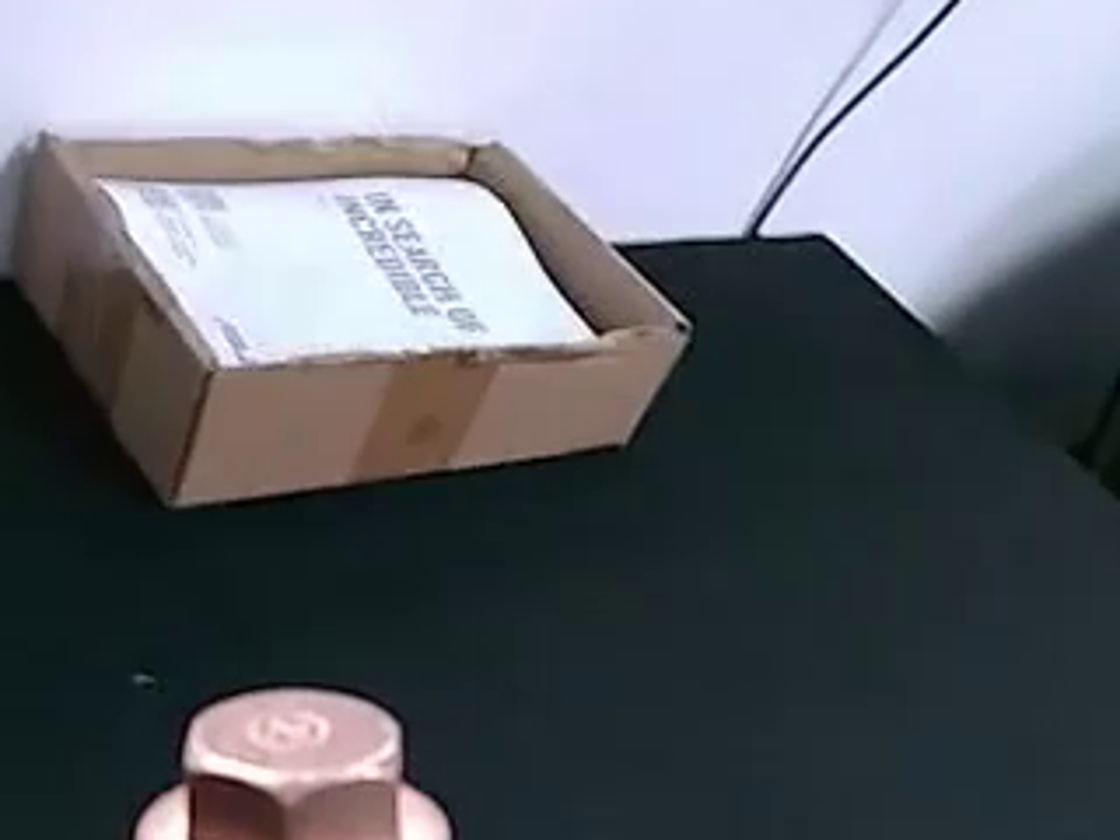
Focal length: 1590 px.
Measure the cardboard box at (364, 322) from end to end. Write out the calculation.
Physical span ~ 21.0 cm
Edge pixels: (46, 319), (683, 325)
Apparent span = sqrt((683 - 46)**2 + (325 - 319)**2) = 637 px
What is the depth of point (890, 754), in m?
0.501
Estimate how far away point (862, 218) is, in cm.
76.0
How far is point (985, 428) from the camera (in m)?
0.692
